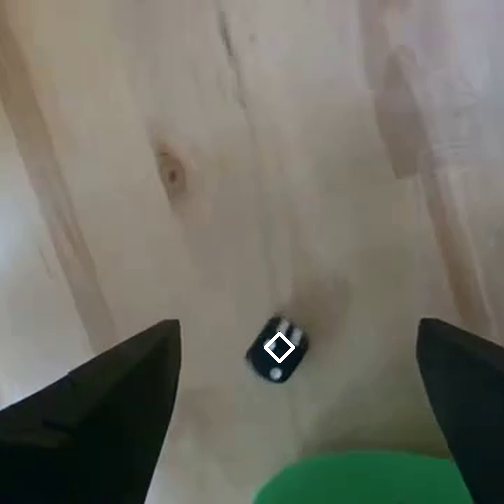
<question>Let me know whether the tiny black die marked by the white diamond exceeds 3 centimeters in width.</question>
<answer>No</answer>
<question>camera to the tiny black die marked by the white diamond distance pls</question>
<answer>12.4 centimeters</answer>
